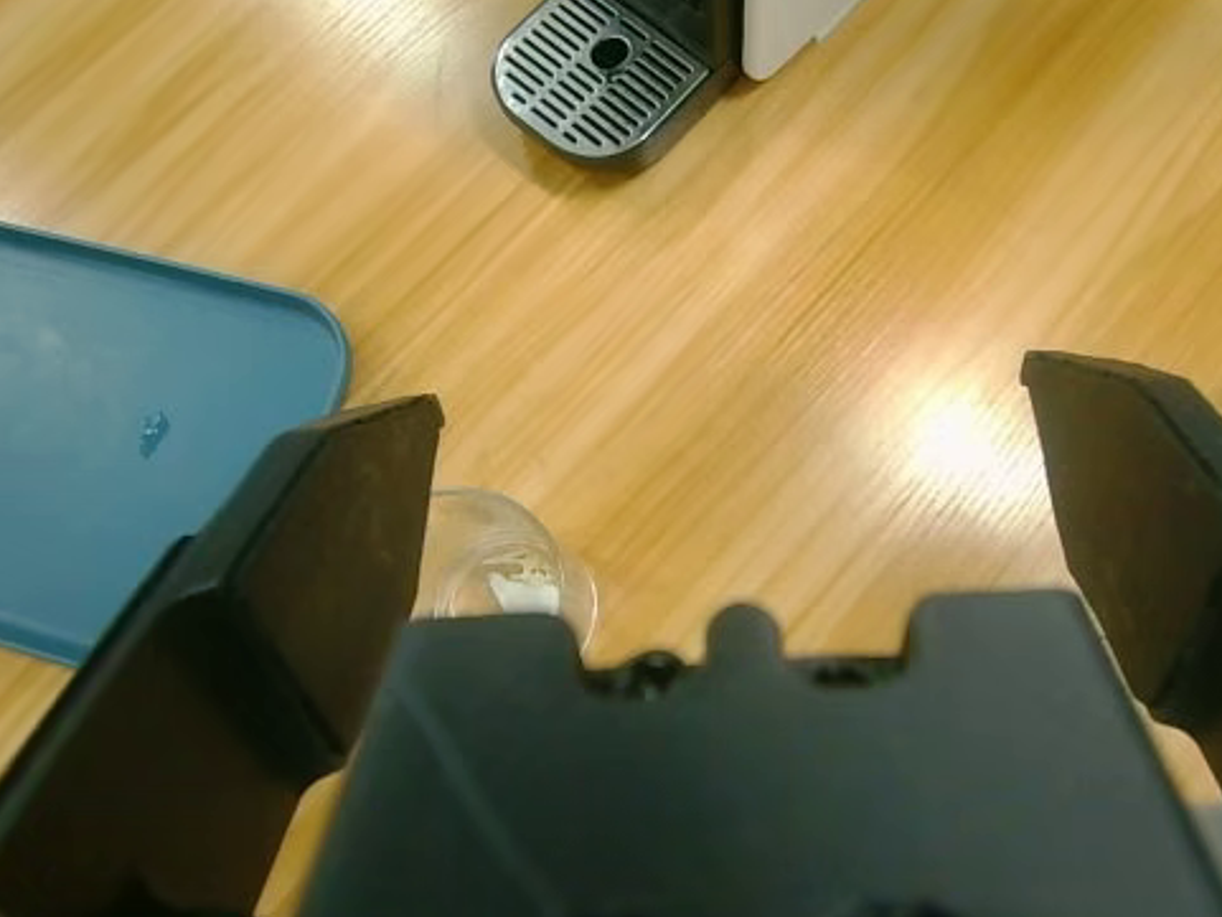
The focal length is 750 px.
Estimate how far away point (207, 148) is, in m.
0.358
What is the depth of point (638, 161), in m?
0.345
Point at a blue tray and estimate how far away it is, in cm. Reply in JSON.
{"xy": [87, 392], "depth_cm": 32.7}
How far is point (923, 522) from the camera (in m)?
0.323
